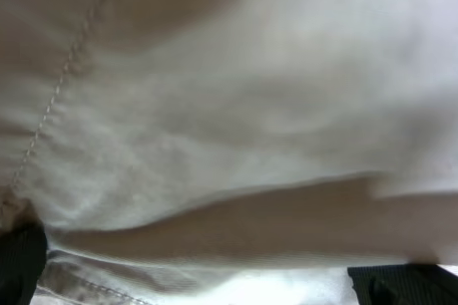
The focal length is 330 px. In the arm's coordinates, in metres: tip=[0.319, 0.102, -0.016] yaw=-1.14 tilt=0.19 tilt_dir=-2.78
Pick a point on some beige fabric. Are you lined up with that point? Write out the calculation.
Beige fabric: at (133, 90)
Going straight down, the gripper lands at: (194, 241)
Error right in the picture ≈ -0.015 m
Error up in the picture ≈ 0.047 m
Picture right, in the arm's axes = (cos(yaw), sin(yaw)) = (cos(-1.14), sin(-1.14)) = (0.418, -0.909)
Picture up, in the arm's axes = (-sin(yaw), cos(yaw)) = (0.909, 0.418)
Move = error right · picture right + error up · picture up = -0.015 · (0.418, -0.909) + 0.047 · (0.909, 0.418) = (0.036, 0.033) m
New position = tip + move = (0.319, 0.102) + (0.036, 0.033) = (0.355, 0.135) m
Distance to move = √(0.036² + 0.033²) = 0.049 m
Lined up (within 0.02 m)? 0.049 ≥ 0.02, so no
